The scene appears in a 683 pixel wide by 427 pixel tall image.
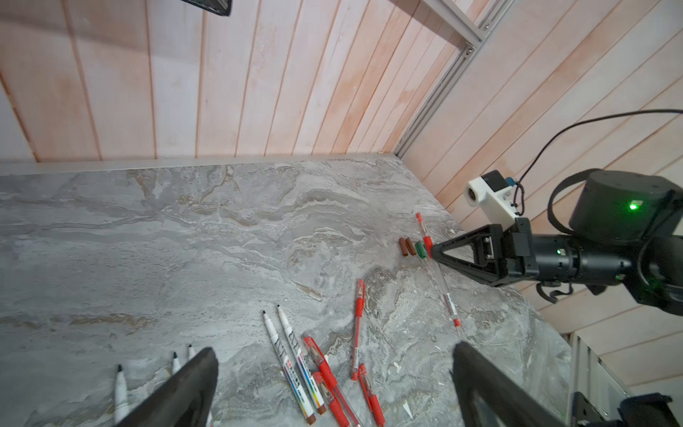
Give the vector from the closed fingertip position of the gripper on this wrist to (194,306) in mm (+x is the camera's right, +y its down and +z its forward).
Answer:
(-171, 49, 195)

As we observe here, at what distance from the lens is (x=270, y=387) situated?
27.4 cm

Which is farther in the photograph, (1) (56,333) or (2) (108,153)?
(2) (108,153)

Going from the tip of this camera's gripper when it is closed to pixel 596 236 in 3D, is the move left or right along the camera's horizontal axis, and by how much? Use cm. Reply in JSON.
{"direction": "right", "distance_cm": 28.2}

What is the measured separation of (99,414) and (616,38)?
1009 millimetres

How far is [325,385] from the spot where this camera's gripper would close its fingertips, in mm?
244

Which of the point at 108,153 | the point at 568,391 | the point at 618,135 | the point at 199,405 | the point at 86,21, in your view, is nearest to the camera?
the point at 199,405

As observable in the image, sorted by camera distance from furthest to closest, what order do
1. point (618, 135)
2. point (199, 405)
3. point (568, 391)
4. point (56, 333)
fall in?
point (618, 135), point (568, 391), point (56, 333), point (199, 405)

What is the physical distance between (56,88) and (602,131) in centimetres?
100.0

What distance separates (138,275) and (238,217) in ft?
0.485

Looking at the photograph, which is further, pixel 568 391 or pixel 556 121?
pixel 556 121

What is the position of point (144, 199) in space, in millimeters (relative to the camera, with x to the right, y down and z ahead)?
(-274, -26, 344)

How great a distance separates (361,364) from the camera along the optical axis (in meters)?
0.330

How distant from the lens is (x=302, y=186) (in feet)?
1.684

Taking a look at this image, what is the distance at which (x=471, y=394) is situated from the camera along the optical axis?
0.266 feet

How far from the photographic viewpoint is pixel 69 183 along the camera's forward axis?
31.3 cm

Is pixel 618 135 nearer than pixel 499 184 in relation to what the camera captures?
No

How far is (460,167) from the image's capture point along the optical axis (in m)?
0.772

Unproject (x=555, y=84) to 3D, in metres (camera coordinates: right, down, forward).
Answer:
(0.544, -0.309, 0.592)

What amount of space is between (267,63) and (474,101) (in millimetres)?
612

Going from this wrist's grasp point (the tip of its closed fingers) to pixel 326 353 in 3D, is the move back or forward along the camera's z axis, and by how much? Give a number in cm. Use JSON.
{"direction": "forward", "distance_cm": 23.0}

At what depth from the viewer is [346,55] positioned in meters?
0.496

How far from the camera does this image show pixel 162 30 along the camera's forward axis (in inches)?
12.32

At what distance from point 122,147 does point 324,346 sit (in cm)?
42.1

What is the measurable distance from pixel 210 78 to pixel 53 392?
0.394m

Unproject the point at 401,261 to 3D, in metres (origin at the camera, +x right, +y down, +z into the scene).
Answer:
(0.140, 0.086, 0.510)

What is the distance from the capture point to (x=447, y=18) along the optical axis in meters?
0.512
